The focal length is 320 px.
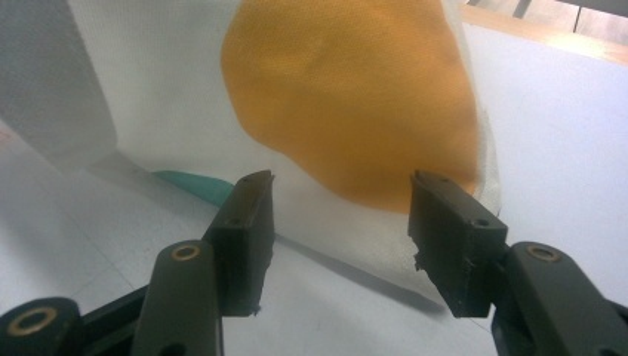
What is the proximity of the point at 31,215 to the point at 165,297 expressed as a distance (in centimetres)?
19.2

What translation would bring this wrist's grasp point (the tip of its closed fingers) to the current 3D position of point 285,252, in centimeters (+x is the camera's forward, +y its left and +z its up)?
(6.9, 2.5, -3.6)

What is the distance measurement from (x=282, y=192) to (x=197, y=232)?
0.053 m

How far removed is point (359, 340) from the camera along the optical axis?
0.506ft

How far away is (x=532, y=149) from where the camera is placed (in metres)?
0.230

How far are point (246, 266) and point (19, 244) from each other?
0.590 feet

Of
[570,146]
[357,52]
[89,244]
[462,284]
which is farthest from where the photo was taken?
[570,146]

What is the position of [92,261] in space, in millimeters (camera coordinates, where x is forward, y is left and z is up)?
(172, 119, -45)

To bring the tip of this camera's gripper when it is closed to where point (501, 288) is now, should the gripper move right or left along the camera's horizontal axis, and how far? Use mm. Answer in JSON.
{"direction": "right", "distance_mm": 33}

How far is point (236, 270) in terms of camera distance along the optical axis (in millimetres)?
75

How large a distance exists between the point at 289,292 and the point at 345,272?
32 millimetres

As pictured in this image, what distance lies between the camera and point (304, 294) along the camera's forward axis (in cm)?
16.7

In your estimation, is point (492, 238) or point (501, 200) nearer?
point (492, 238)

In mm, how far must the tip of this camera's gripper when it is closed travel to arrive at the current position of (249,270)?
47

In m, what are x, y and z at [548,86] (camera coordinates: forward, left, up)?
(0.276, -0.203, 0.078)

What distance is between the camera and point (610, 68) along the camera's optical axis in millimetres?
291

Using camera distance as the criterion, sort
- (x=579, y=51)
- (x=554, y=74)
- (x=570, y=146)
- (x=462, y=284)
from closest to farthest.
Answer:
1. (x=462, y=284)
2. (x=570, y=146)
3. (x=554, y=74)
4. (x=579, y=51)

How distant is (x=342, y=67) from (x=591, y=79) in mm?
297

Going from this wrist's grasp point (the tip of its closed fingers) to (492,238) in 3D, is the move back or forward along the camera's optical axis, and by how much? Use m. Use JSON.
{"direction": "back", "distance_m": 0.040}

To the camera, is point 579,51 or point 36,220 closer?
point 36,220

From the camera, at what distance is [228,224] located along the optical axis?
0.244ft

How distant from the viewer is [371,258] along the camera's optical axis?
6.71 inches

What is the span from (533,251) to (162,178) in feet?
0.656

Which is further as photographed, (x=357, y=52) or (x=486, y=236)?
(x=357, y=52)

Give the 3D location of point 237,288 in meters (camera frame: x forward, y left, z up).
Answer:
(0.076, 0.018, -0.026)

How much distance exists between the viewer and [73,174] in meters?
0.208

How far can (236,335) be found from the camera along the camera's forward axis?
6.03 inches
